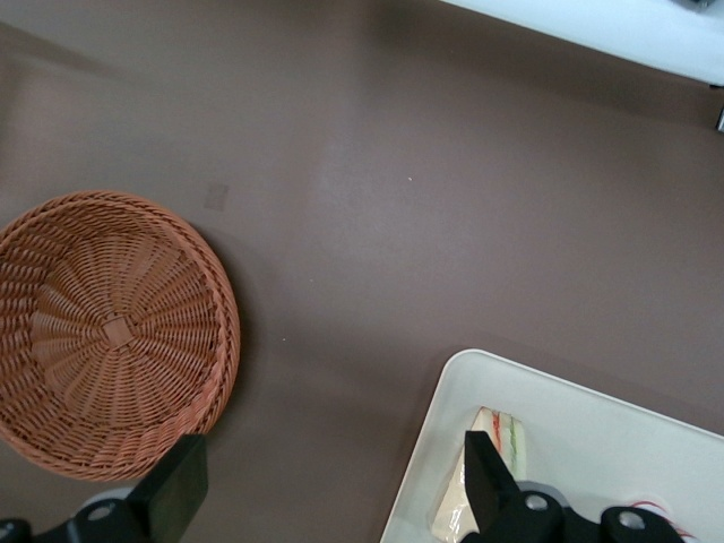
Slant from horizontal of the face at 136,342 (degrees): 4
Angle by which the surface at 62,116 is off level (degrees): 0
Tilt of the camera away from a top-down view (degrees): 4
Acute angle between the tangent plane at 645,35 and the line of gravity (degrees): 88
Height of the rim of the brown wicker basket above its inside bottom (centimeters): 4.5
